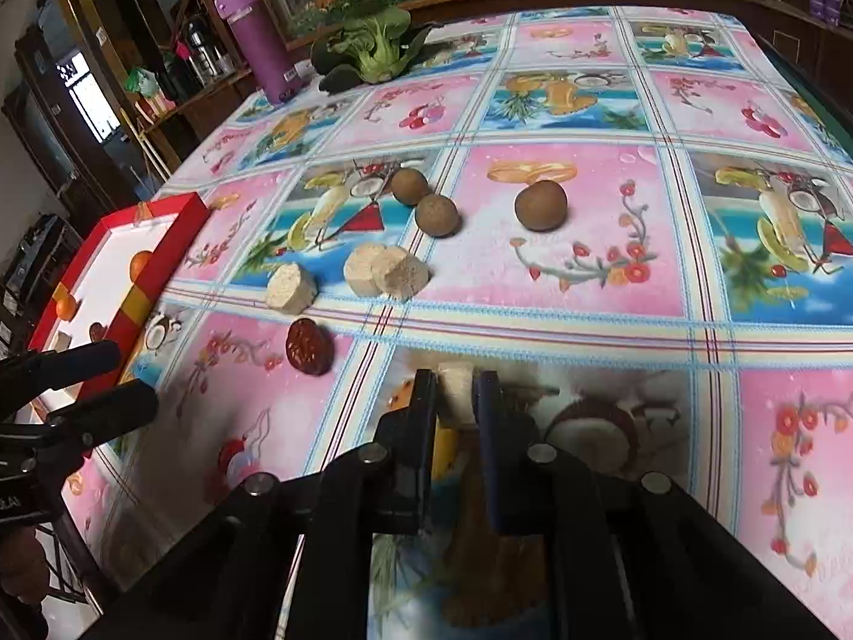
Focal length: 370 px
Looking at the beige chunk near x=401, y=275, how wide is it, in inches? ~1.0 in
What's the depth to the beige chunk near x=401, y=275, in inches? ~6.4 in
